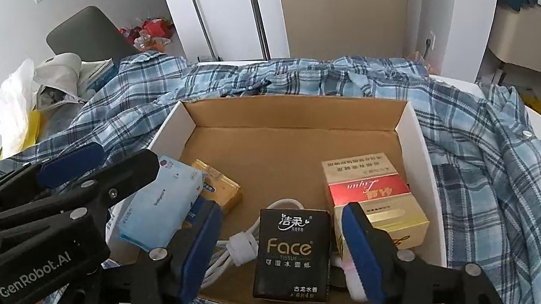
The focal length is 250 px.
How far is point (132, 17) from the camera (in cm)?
239.5
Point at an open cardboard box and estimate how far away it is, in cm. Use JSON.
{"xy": [296, 114], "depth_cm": 24.9}
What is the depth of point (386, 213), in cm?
13.6
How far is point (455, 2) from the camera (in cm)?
75.9
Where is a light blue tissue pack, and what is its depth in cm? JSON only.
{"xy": [159, 212], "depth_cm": 15.8}
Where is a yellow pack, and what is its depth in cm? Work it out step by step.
Location: (219, 189)
Edges: (204, 198), (222, 173)
Apparent size = √((222 − 204)² + (198 − 173)²) = 31 px
Real size ≈ 2.7 cm
Distance = focal length × real size / apparent size = 250 × 2.7 / 31 = 21.8 cm
